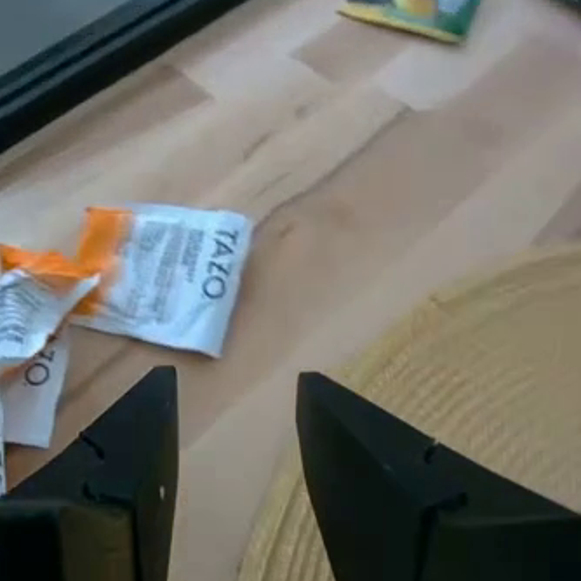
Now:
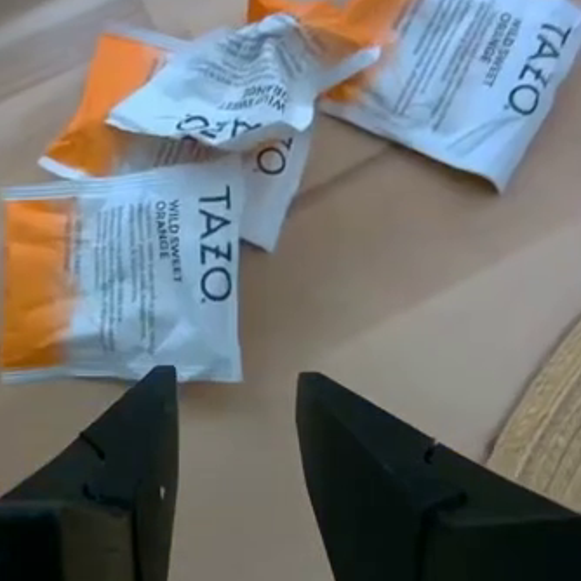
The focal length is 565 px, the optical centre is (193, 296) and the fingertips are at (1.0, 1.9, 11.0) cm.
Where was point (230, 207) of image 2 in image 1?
out of view
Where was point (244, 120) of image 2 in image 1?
out of view
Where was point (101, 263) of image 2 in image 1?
out of view
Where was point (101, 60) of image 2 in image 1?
out of view
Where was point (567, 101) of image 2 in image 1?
[256, 277]
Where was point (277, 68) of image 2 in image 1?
[18, 309]
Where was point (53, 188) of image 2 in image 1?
out of view
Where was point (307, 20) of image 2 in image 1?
[34, 269]
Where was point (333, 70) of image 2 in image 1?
[66, 298]
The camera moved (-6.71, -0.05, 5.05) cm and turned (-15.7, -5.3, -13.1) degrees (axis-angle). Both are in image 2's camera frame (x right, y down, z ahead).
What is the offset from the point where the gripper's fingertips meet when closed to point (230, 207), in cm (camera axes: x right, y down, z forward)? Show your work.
Match in image 1: out of view, so can't triangulate
Depth by eye: about 17.0 cm
Right of the camera = (x - centre x) * depth / focal length = (230 - 193) * 17.0 / 565 = 1.1 cm
Down from the camera = (y - centre y) * depth / focal length = (207 - 296) * 17.0 / 565 = -2.7 cm
Offset = (right, down, depth) - fingertips = (1.1, -2.7, 17.0) - (1.0, 1.9, 11.0) = (0.1, -4.6, 6.0) cm
Would the fingertips close on that exact spot? no
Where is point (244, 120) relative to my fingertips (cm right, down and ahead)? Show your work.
Match in image 1: out of view, so can't triangulate
Depth by eye: about 16.3 cm
Right of the camera = (x - centre x) * depth / focal length = (244 - 193) * 16.3 / 565 = 1.5 cm
Down from the camera = (y - centre y) * depth / focal length = (120 - 296) * 16.3 / 565 = -5.1 cm
Offset = (right, down, depth) - fingertips = (1.5, -5.1, 16.3) - (1.0, 1.9, 11.0) = (0.5, -7.0, 5.3) cm
Would the fingertips close on that exact spot? no
